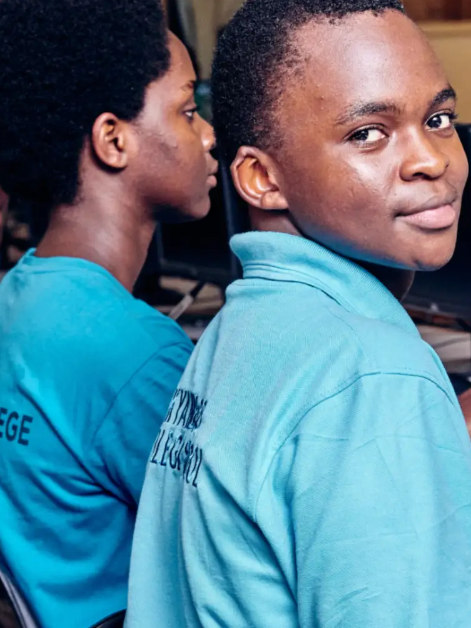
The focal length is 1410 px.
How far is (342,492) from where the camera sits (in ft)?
3.19

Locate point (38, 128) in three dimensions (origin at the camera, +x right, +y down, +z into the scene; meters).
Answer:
(-0.24, -0.23, 1.73)

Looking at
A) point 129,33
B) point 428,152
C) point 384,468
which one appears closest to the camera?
point 384,468

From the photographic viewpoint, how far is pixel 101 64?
5.66ft

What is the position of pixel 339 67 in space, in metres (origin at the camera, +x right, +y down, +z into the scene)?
(0.08, -0.20, 1.12)

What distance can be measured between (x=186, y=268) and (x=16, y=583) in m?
2.25

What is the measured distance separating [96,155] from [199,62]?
15.9ft

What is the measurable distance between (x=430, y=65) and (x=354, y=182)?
0.40 feet

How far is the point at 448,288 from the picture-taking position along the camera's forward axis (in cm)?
276

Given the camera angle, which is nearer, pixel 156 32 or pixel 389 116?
pixel 389 116

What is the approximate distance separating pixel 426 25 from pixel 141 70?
5298 millimetres

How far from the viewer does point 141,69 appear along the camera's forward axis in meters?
1.74

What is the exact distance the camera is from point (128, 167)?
1.73 metres

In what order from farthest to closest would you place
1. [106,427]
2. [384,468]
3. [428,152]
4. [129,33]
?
[129,33] → [106,427] → [428,152] → [384,468]

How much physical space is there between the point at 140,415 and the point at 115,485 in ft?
0.28

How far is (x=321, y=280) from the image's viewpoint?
43.9 inches

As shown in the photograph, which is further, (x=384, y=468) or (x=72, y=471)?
(x=72, y=471)

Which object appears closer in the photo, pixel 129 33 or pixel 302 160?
pixel 302 160

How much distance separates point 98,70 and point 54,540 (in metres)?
0.58

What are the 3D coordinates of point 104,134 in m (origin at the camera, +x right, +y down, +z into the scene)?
(-0.16, -0.22, 1.72)

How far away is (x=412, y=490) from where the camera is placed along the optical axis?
979 mm

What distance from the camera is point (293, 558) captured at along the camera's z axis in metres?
1.02

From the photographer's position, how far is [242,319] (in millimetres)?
1104
